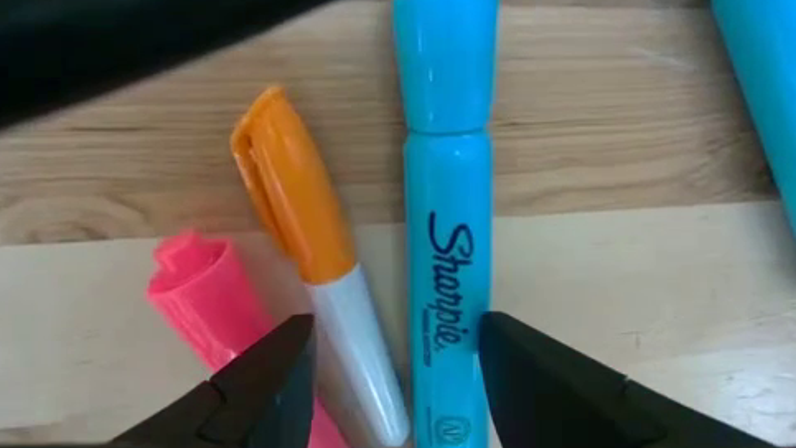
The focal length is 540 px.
(1) If a person looks straight into the lens, is the pink marker at pixel (211,317) on their right side relative to the cyan marker at pixel (442,308)?
Solution: Yes
(2) Would moving the gripper leftward in the image take it from the cyan marker at pixel (442,308) toward the orange cap at pixel (318,275)?
Solution: Yes
